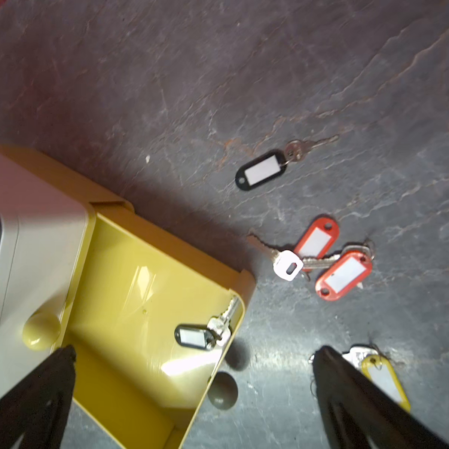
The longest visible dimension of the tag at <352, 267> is 49 mm.
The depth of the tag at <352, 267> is 206 mm.
